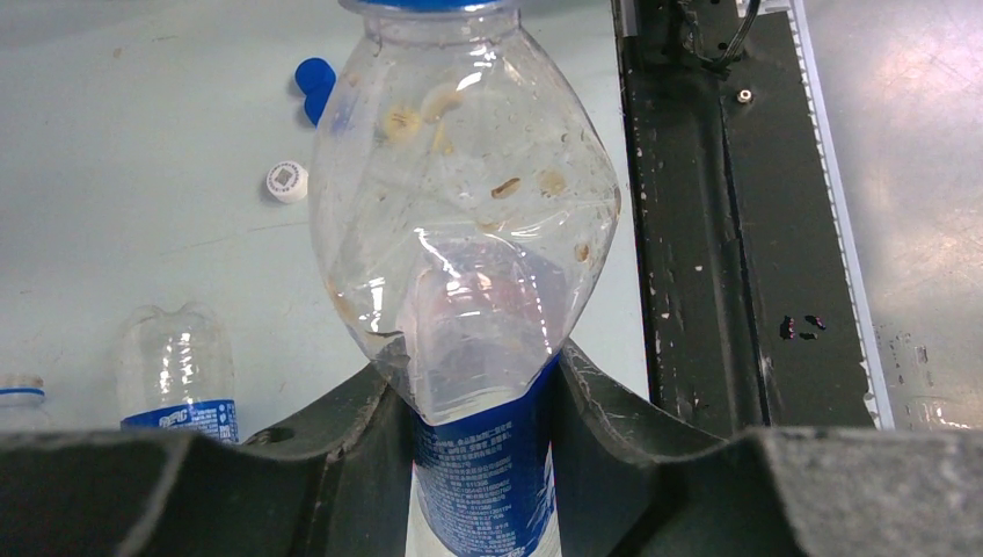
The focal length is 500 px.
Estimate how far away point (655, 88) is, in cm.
36.0
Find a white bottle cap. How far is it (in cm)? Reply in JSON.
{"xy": [288, 174], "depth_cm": 36.9}
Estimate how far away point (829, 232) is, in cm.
31.5
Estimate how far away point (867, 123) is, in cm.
33.4
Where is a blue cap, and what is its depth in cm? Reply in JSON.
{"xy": [315, 74], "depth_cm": 38.9}
